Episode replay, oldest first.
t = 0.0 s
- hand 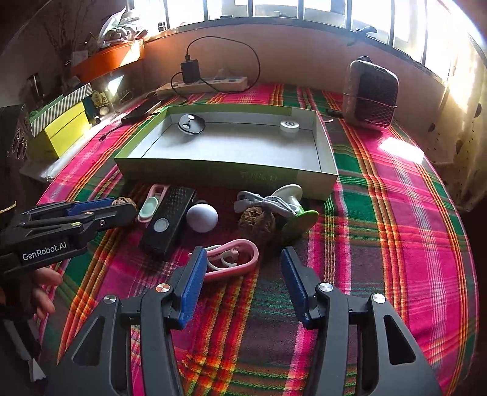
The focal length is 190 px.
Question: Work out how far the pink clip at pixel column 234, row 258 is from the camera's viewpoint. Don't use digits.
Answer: Thirteen centimetres

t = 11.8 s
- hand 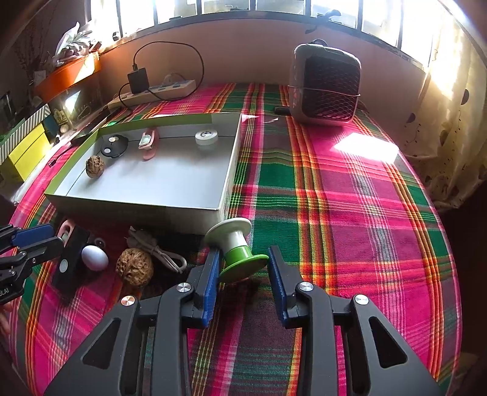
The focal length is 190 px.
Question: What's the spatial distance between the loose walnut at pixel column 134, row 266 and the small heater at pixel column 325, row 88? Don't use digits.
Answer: Thirty centimetres

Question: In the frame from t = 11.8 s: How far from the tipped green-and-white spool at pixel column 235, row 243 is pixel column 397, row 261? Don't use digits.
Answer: Fifteen centimetres

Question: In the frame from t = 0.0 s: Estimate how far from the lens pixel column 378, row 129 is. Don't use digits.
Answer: Twenty-eight centimetres

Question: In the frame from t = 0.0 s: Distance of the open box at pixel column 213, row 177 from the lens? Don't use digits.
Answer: Eighteen centimetres

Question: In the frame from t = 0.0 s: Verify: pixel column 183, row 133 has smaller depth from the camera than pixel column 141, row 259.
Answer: Nope

